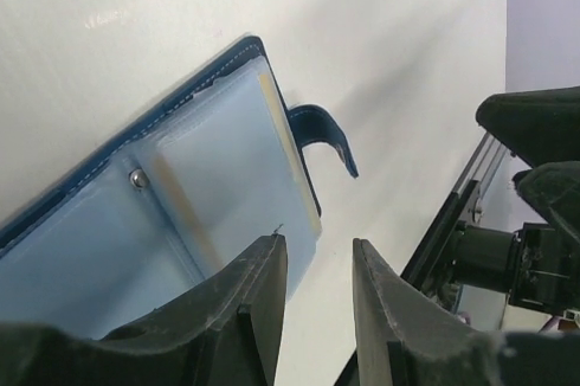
- Before grasping the card holder located at column 206, row 175, should you move the gripper right?
- no
- How far forward of the tool tip is the card holder located at column 206, row 175, along the tool axis?
- 24 mm
